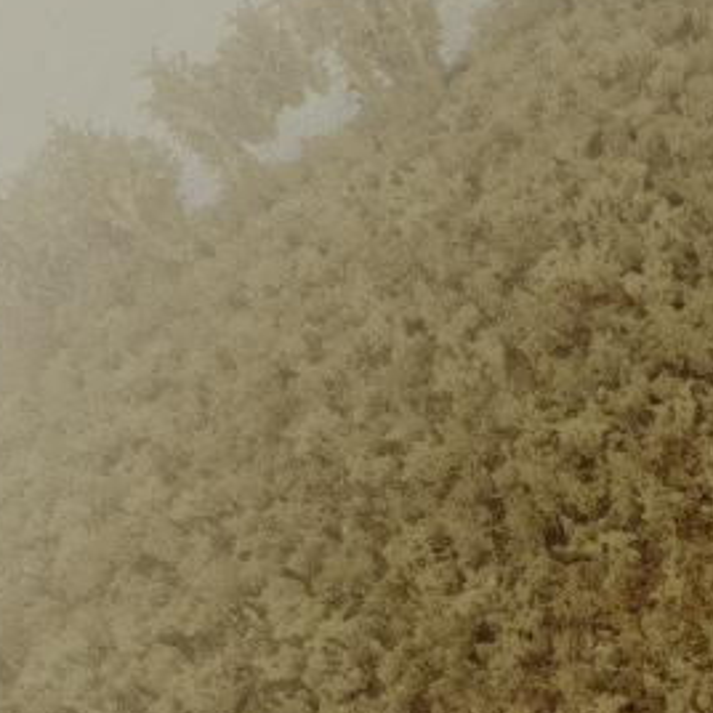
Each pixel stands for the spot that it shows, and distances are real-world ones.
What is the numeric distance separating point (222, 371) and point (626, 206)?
5.83 m

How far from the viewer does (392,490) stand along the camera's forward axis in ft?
28.7

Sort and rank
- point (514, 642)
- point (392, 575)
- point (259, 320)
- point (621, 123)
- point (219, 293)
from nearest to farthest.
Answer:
point (514, 642) → point (392, 575) → point (621, 123) → point (259, 320) → point (219, 293)

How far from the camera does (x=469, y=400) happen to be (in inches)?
368

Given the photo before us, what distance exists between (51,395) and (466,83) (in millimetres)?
7632

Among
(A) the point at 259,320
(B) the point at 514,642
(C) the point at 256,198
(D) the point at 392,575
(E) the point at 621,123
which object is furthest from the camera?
(C) the point at 256,198

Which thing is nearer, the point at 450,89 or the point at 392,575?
the point at 392,575

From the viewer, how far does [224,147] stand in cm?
1524

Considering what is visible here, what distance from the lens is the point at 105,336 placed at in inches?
567

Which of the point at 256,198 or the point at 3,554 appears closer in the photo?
the point at 3,554

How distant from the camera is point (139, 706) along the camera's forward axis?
32.0 ft

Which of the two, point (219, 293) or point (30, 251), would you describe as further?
point (30, 251)

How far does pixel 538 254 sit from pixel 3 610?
7880 millimetres

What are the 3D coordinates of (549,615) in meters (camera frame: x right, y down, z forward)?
(1.77, 2.31, 7.58)

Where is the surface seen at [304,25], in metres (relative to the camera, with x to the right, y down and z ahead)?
(-0.89, -6.39, 16.45)

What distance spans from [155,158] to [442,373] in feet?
30.6

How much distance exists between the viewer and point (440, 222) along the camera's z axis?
1118 centimetres

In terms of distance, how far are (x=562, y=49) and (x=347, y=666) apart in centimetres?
858

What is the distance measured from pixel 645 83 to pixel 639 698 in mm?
7482

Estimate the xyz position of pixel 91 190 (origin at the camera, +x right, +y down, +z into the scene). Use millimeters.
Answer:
(-3892, -2593, 13874)

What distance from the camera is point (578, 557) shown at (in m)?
7.62

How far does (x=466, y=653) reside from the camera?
25.7 ft

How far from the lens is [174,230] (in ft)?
47.2
